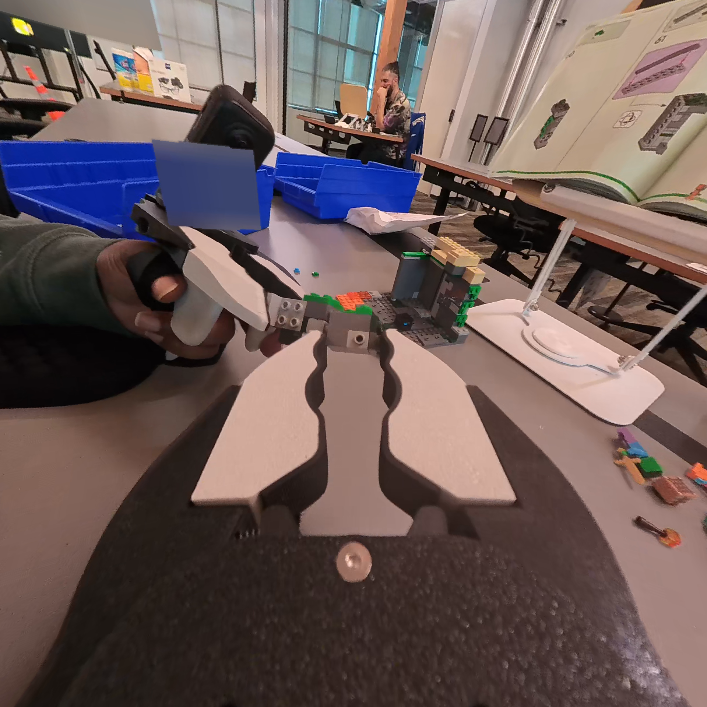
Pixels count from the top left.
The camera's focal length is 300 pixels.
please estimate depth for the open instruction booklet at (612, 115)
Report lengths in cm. 29.7 cm
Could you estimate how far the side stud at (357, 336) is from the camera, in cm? 13.3 cm
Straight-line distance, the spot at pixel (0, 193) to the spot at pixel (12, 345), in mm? 1145 mm
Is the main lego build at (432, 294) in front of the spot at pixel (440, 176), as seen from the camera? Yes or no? yes
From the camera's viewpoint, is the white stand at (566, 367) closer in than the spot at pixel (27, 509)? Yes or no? no
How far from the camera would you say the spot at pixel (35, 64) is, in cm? 389.5 cm
